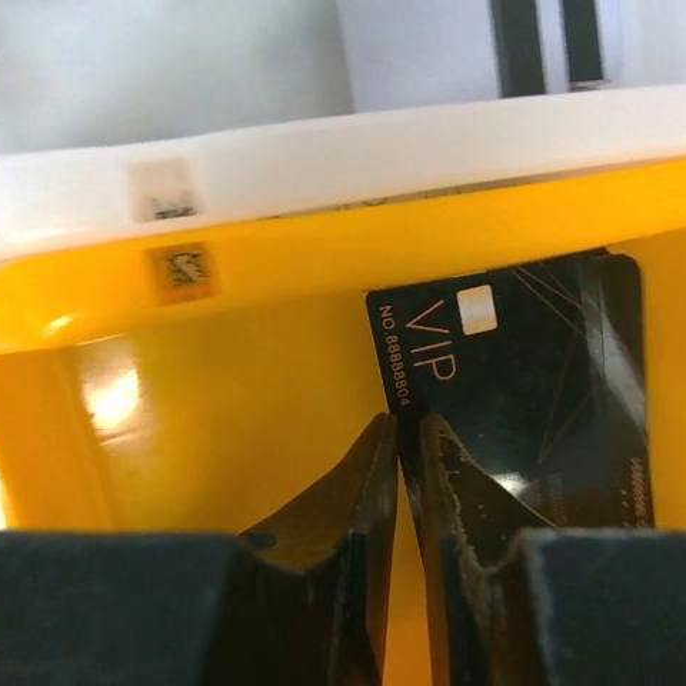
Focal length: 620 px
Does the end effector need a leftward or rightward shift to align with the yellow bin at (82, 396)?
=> Left
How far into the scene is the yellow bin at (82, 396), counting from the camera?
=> About 13.8 cm
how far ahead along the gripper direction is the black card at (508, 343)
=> About 2.3 cm
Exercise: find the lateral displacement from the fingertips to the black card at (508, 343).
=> 2.6 cm to the right
